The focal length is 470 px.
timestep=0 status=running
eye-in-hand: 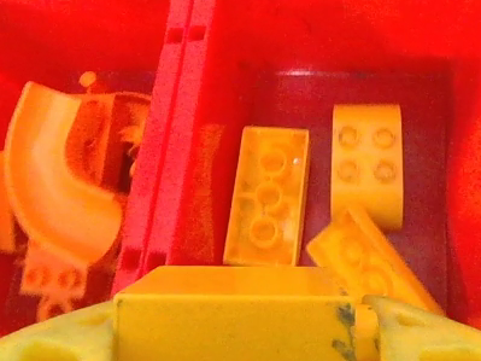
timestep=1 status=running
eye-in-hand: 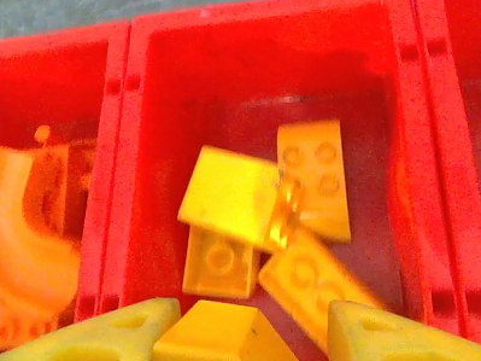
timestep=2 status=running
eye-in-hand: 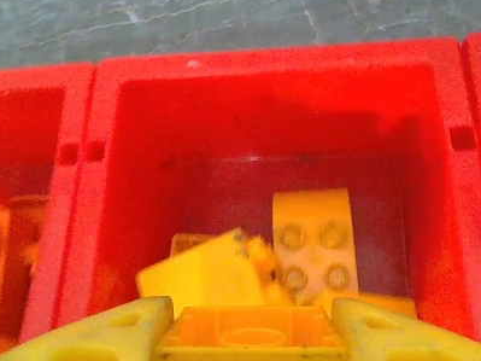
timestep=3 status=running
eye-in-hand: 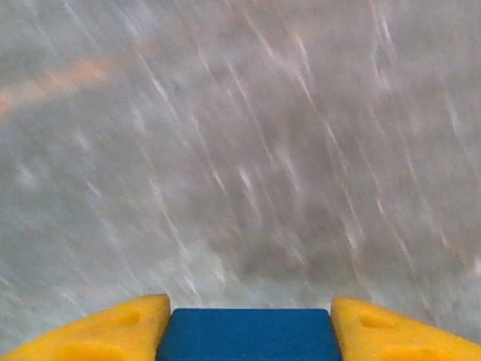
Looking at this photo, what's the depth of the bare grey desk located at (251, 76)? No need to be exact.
The bare grey desk located at (251, 76) appears at a camera distance of 136 mm.

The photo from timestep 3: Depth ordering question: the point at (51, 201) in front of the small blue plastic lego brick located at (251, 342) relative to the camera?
no

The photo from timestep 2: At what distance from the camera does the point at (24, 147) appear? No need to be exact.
From the lens, the point at (24, 147) is about 215 mm away.

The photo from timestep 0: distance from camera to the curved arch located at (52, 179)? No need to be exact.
The distance between the lens and the curved arch located at (52, 179) is 206 mm.

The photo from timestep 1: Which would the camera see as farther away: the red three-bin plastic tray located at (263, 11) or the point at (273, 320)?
Of the red three-bin plastic tray located at (263, 11) and the point at (273, 320), the one sitting further away is the point at (273, 320).

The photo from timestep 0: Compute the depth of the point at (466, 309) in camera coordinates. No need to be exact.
Along the camera's viewing axis, the point at (466, 309) is 173 mm out.

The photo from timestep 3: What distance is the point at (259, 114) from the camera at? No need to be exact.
The picture puts the point at (259, 114) at a depth of 136 mm.

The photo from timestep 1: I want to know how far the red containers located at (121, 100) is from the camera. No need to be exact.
From where the picture was taken, the red containers located at (121, 100) are about 197 mm away.

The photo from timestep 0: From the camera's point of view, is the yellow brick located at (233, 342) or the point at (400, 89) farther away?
Depth comparison of the point at (400, 89) and the yellow brick located at (233, 342): the farther is the point at (400, 89).

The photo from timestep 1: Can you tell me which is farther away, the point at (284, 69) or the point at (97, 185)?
Of the point at (284, 69) and the point at (97, 185), the more remote from the camera is the point at (284, 69).

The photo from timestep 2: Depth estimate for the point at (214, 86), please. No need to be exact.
The distance from the camera to the point at (214, 86) is 158 mm.

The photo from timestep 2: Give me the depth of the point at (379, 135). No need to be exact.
The z-distance from the camera to the point at (379, 135) is 188 mm.

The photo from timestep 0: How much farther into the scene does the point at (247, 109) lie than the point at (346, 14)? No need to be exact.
The front-to-back separation from the point at (346, 14) back to the point at (247, 109) is 45 mm.

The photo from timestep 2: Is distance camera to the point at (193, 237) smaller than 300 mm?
yes

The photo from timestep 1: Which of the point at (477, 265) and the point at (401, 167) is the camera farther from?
Of the point at (477, 265) and the point at (401, 167), the more distant from the viewpoint is the point at (401, 167).

